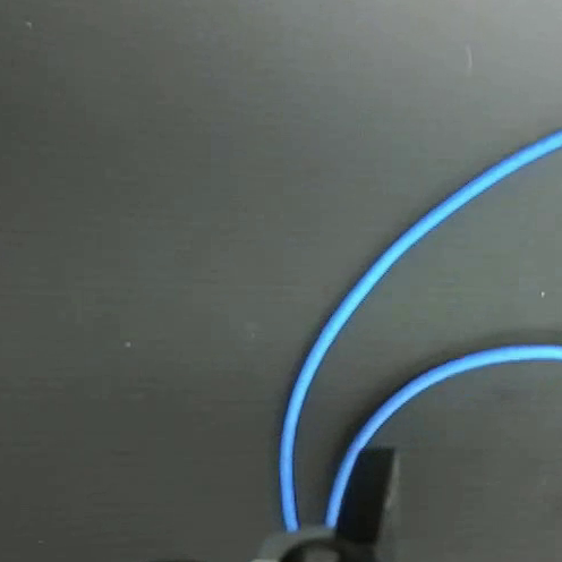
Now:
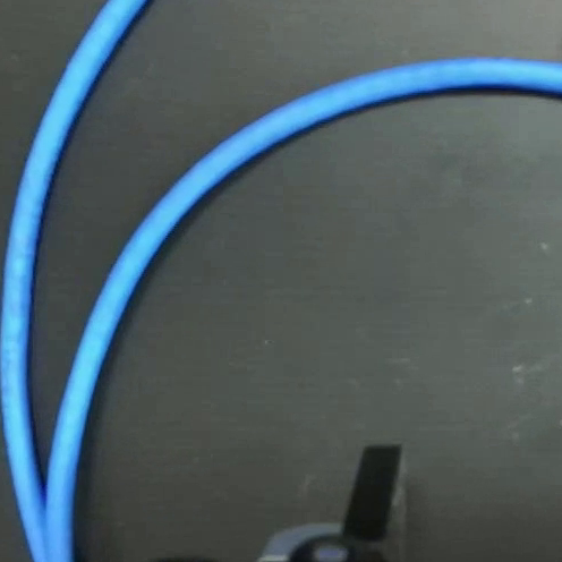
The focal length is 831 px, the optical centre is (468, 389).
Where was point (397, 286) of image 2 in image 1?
[481, 450]
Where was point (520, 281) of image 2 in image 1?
[542, 441]
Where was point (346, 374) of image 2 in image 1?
[460, 493]
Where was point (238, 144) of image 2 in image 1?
[397, 401]
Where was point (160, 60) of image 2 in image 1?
[346, 359]
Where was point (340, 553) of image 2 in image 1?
on the gripper
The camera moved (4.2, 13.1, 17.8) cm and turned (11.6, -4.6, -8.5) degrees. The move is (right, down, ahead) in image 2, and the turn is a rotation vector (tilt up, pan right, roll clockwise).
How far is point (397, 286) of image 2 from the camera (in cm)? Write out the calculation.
Same point in image 1: (481, 450)
Lens distortion: small
Without the rotation = (481, 450) rotated by (-11.6, 4.6, 8.5) degrees = (527, 631)
Disparity in y = 631 − 286 = 345 px
Pixels from centre = 631 − 389 = 242 px
Depth = (focal length × move down − pixels from centre × move ahead) ÷ disparity = (831 × 13.1 − 242 × 17.8) ÷ 345 = (10886.1 − 4307.6) ÷ 345 = 6578.5 ÷ 345 = 19.1 cm
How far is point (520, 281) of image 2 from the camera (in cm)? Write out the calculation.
Same point in image 1: (542, 441)
Lens distortion: small
Without the rotation = (542, 441) rotated by (-11.6, 4.6, 8.5) degrees = (592, 632)
Disparity in y = 632 − 281 = 351 px
Pixels from centre = 632 − 389 = 243 px
Depth = (focal length × move down − pixels from centre × move ahead) ÷ disparity = (831 × 13.1 − 243 × 17.8) ÷ 351 = (10886.1 − 4325.4) ÷ 351 = 6560.7 ÷ 351 = 18.7 cm
